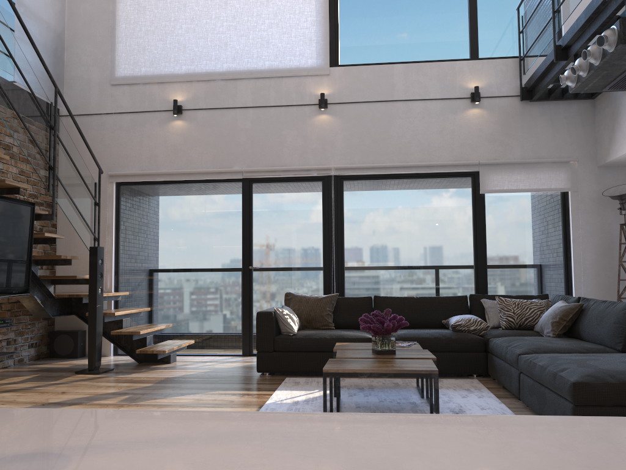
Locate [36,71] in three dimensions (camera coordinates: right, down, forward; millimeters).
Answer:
(-3061, -1899, 6011)

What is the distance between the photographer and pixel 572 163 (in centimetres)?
590

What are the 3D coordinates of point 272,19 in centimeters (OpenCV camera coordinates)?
(-47, -262, 634)

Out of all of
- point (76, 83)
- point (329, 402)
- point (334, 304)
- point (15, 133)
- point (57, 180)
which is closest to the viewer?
point (329, 402)

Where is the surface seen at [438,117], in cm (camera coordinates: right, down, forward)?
(140, -141, 608)

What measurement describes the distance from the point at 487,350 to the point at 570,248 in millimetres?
1959

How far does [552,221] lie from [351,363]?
3.71m

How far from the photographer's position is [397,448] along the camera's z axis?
516 millimetres

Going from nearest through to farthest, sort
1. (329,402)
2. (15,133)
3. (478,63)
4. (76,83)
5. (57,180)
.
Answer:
(329,402), (15,133), (57,180), (478,63), (76,83)

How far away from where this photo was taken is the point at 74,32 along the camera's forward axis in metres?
6.60

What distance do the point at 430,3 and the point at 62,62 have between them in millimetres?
4410

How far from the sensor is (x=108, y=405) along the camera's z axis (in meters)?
3.80

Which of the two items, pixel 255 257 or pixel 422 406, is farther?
pixel 255 257

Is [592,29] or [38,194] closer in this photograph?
[592,29]

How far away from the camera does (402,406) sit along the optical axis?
3668 mm

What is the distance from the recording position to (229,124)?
20.7ft

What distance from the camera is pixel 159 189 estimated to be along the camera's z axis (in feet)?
21.1

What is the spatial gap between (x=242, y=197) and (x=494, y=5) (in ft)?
11.9

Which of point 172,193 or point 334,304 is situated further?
point 172,193

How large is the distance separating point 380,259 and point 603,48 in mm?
2998

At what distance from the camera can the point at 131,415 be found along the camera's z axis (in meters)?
0.65

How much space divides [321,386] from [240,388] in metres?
0.65

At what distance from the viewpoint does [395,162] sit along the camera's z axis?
610cm
